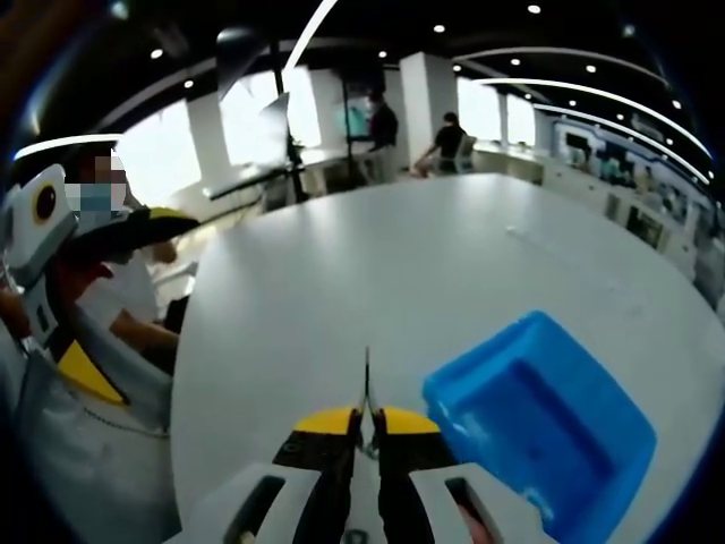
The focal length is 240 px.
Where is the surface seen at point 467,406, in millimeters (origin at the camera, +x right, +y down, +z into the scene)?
(79, 90, 159)

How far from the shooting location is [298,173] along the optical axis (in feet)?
2.484

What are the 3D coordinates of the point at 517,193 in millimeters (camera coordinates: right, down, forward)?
(494, -314, 624)

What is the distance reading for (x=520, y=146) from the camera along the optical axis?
10.969 ft

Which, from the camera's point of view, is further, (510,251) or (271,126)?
(271,126)

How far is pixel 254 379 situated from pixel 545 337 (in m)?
0.261

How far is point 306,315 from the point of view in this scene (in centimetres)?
26.8

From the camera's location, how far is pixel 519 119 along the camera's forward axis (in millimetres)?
3507

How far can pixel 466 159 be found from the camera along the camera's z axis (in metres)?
2.208

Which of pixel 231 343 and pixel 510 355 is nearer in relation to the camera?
pixel 510 355

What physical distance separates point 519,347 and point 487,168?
3228 millimetres

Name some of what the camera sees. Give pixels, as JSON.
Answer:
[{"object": "tweezers", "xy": [365, 380]}]

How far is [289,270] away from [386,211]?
27.3 cm

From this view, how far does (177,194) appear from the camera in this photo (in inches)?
115.36

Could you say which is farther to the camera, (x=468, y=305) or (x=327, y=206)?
(x=327, y=206)

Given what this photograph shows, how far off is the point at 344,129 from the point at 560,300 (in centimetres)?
178.5

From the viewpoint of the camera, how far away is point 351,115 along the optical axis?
54.93 inches

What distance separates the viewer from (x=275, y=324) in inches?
10.23
